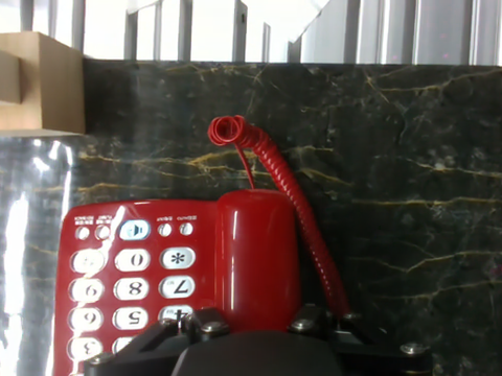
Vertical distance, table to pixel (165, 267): 1.4 in.
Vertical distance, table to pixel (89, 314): 1.6 in.
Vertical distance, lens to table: 13.4 in.
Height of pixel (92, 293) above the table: 1.5 in.
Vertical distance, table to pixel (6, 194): 0.0 in.
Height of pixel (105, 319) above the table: 1.7 in.
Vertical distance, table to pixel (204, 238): 1.2 in.
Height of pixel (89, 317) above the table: 1.6 in.
